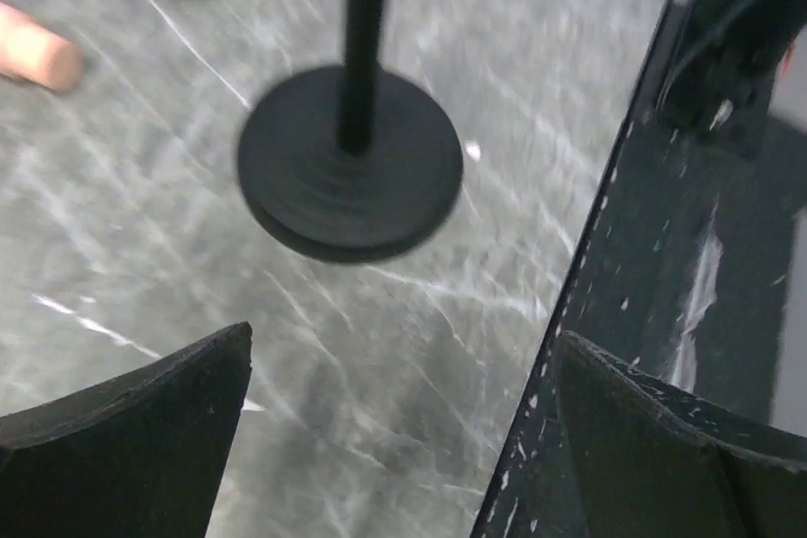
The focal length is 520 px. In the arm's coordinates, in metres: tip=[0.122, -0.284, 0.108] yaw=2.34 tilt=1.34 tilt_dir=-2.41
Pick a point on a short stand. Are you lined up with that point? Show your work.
Short stand: at (349, 149)
Where the gripper would land if lowered straight down: (371, 406)
Error right in the image ≈ -0.019 m
Error up in the image ≈ 0.119 m
Image right, in the arm's axes = (cos(yaw), sin(yaw)) = (cos(2.34), sin(2.34)) = (-0.696, 0.718)
Image up, in the arm's axes = (-sin(yaw), cos(yaw)) = (-0.718, -0.696)
Move = error right × image right + error up × image up = -0.019 × (-0.696, 0.718) + 0.119 × (-0.718, -0.696) = (-0.072, -0.096) m
Goal = tip + move = (0.122, -0.284) + (-0.072, -0.096) = (0.050, -0.380) m
Length of the move = √((-0.072)² + (-0.096)²) = 0.120 m
Lined up (within 0.02 m)? 0.120 ≥ 0.02, so no
